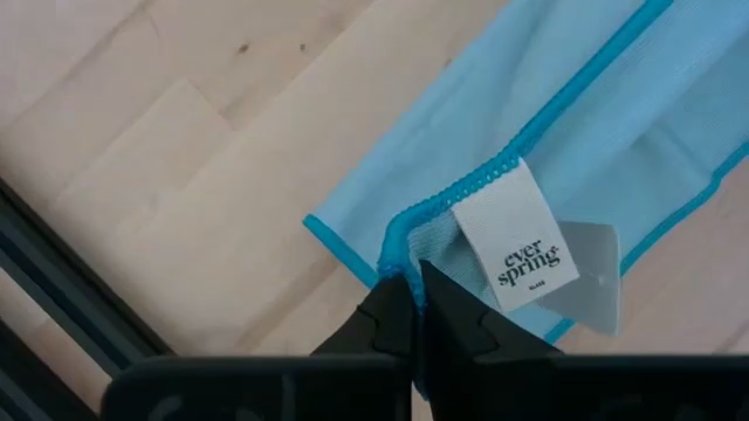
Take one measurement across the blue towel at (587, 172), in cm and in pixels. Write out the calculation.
Physical size ≈ 15.3 cm
Endpoints: (462, 53), (657, 238)
Size in the image = √((657 − 462)² + (238 − 53)²) = 269 px
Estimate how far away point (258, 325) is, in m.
0.211
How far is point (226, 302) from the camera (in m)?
0.212
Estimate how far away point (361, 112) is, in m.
0.215
